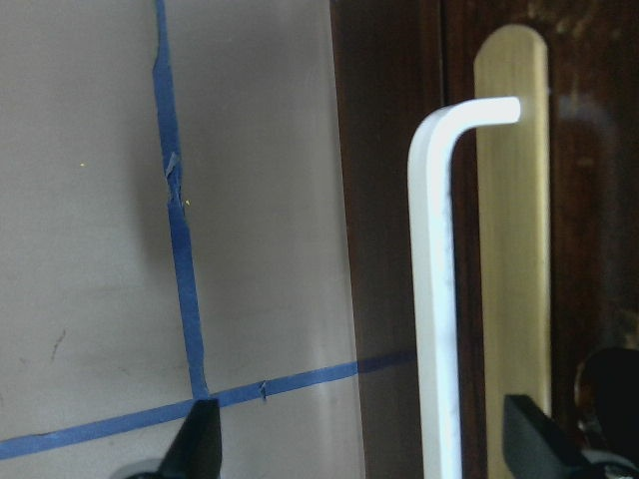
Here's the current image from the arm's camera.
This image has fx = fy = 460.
Work out whether pixel (472, 199) or pixel (211, 256) is the more distant one.

pixel (211, 256)

How far away does pixel (261, 131) sit from the point where this was shot? [inches] Just the number.

10.7

Please give distance of pixel (269, 89) from pixel (211, 256). [inches] Just the number.

4.1

Measure how far pixel (268, 352) and pixel (302, 310) are from each other. [inches] Just the number.

1.3

Give the 3D distance separating pixel (261, 131) and pixel (472, 199). [inches] Just the number.

5.9

